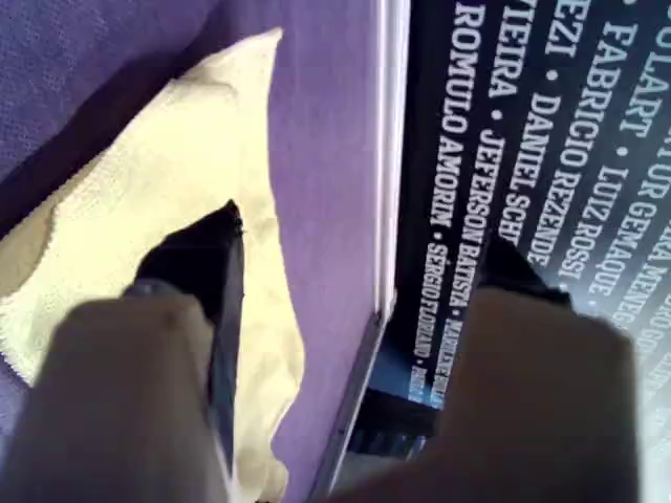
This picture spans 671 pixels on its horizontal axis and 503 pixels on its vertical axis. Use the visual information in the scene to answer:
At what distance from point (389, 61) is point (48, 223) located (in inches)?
17.09

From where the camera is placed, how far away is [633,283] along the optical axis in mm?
713

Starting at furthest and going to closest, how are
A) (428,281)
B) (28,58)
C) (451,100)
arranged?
(428,281)
(451,100)
(28,58)

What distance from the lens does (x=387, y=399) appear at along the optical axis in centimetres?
115.3

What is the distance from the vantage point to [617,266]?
2.299 ft

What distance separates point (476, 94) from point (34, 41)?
0.52 m

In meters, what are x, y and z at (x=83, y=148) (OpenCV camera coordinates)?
(-0.068, -0.033, 0.164)

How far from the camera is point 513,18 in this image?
508 mm

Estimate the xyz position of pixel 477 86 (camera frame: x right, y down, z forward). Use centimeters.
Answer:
(17.2, -18.1, 57.4)

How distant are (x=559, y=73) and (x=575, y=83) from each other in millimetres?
18

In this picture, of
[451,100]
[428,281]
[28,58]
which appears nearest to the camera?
[28,58]

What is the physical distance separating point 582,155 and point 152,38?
53.9 centimetres

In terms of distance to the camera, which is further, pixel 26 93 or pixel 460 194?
pixel 460 194

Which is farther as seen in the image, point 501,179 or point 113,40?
point 501,179

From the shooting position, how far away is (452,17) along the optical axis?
52.7 centimetres

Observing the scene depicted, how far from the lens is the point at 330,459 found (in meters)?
0.71

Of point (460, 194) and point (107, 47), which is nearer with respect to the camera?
point (107, 47)

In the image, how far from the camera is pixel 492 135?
615 millimetres

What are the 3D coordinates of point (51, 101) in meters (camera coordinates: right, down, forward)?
(-0.070, -0.043, 0.147)

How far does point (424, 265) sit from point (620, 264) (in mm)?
260

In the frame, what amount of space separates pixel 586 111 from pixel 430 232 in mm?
267

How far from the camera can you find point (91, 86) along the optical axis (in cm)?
16.1

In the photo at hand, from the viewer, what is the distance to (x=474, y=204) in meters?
0.70
